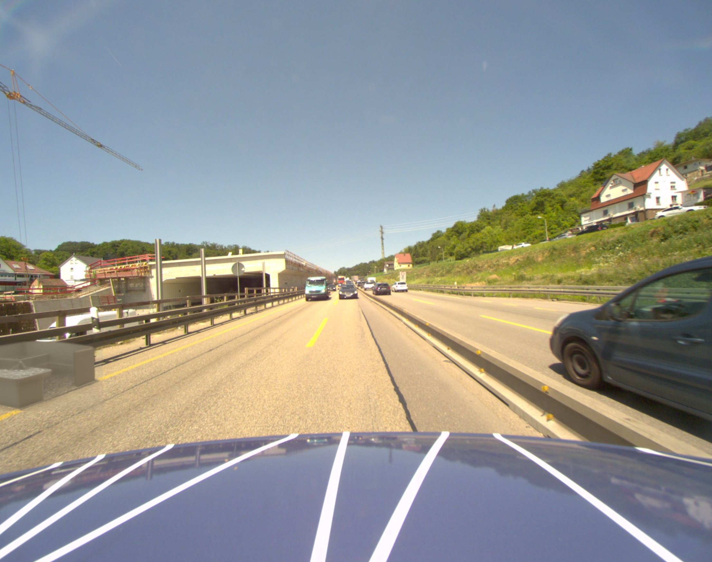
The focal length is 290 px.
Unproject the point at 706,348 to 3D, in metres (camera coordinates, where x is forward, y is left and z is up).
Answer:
(2.67, -3.07, -0.59)

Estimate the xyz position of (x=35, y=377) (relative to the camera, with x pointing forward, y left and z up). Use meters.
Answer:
(5.78, 6.61, -1.99)

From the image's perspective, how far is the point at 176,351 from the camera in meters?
7.84

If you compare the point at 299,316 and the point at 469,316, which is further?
the point at 299,316

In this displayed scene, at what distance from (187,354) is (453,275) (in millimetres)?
67025

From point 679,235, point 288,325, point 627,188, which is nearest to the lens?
point 288,325

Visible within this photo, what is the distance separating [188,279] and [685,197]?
281ft

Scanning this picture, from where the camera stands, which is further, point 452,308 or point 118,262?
point 118,262

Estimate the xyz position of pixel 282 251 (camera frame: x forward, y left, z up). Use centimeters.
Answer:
(4050, 1028, 405)

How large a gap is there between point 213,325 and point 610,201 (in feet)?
251

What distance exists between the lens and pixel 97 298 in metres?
35.0

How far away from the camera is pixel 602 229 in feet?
144

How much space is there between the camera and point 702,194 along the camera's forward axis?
50919 mm

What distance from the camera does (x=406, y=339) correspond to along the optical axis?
27.6 ft

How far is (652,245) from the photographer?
2897 centimetres

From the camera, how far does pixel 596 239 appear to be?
4064 centimetres

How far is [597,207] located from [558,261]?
3606cm

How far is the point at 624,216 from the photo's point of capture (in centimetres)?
5820

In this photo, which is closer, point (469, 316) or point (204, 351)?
point (204, 351)

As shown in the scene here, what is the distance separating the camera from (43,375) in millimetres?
5920

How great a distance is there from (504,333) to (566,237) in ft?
171

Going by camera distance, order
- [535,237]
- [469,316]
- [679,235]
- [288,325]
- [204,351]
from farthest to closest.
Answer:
[535,237] → [679,235] → [469,316] → [288,325] → [204,351]

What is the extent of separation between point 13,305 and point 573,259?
5981cm
